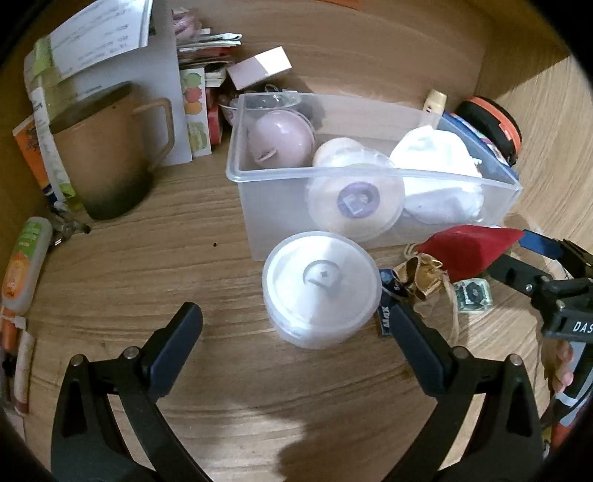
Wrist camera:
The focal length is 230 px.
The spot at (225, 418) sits 0.09 m from the camera.
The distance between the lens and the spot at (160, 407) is 0.08 m.
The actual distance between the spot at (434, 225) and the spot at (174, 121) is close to 0.27 m.
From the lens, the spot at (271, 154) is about 0.18 m away.
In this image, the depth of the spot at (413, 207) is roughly 0.14 m.
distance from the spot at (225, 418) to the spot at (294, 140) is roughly 0.20 m
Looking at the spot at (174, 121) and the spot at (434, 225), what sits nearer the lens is the spot at (434, 225).
